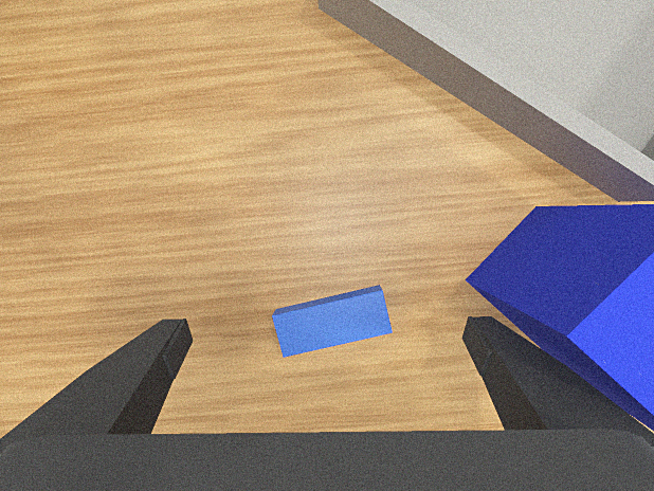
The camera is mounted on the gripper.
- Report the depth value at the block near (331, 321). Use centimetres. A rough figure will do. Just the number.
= 13
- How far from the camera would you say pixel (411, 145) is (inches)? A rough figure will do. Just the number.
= 5
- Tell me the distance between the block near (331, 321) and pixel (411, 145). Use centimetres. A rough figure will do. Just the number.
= 8
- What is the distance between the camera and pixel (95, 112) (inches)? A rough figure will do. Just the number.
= 5
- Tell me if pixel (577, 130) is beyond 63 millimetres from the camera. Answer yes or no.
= yes
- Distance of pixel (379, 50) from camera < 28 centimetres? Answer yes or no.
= yes
